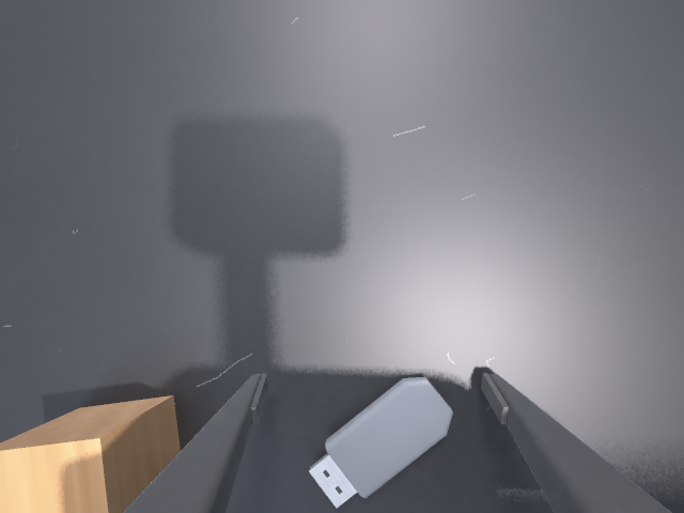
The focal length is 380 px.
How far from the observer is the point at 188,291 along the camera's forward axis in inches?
5.28

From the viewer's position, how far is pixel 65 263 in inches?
5.47

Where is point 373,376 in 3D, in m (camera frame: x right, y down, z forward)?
(0.010, 0.040, 0.126)

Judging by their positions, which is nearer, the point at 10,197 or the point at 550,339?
the point at 550,339

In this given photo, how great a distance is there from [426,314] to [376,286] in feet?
0.061

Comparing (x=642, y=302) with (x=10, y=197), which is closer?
(x=642, y=302)

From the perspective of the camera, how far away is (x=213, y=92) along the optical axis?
0.448 ft

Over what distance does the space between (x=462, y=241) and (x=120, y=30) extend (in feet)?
0.475

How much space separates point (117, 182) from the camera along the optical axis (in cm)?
13.9

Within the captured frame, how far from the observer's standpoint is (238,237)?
0.133 metres

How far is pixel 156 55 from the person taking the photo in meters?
0.140

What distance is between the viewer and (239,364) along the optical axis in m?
0.131

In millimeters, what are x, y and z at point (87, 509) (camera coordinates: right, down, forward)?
(-64, 64, 97)

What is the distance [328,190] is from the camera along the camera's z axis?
13.1 cm

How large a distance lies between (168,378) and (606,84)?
17.5cm
